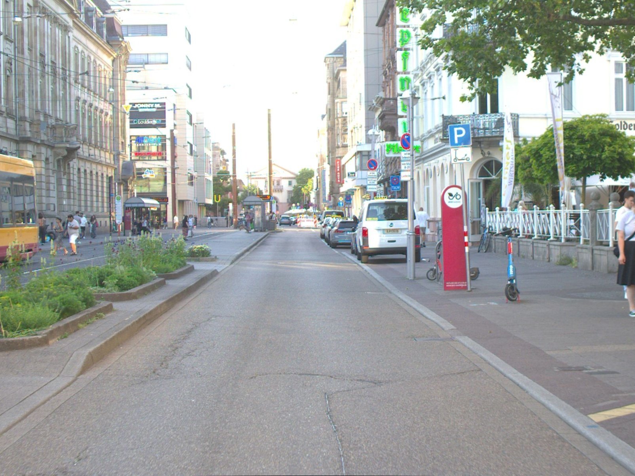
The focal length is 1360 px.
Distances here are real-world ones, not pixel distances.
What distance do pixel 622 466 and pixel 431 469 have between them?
50.7 inches

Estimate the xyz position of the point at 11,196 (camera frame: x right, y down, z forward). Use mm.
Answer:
(-8610, -1166, 38199)

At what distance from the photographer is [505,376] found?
13375mm

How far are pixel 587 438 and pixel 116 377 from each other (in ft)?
17.8

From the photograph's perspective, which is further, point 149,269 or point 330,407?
point 149,269

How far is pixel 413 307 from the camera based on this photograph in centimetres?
2366

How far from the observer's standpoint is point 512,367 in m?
14.1

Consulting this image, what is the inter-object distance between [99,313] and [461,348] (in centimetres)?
514

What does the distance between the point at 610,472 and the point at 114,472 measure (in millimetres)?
3015

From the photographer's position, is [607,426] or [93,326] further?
[93,326]

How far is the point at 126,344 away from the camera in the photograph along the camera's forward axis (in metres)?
15.6

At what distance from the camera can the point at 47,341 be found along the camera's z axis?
14.1 meters

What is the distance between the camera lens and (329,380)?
42.5 feet

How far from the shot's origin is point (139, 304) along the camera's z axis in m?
21.6

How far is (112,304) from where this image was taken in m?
19.3

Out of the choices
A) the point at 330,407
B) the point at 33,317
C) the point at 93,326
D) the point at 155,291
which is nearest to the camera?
the point at 330,407

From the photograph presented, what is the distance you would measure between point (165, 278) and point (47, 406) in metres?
15.5

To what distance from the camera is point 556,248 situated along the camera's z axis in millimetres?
38091

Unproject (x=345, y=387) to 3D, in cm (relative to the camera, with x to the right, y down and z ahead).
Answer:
(25, 134, 1226)

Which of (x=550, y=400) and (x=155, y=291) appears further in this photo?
(x=155, y=291)

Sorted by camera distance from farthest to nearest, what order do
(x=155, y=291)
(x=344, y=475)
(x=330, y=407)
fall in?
1. (x=155, y=291)
2. (x=330, y=407)
3. (x=344, y=475)

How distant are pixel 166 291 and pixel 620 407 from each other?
48.0 feet

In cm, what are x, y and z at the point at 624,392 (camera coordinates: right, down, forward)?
(269, 135, 1194)
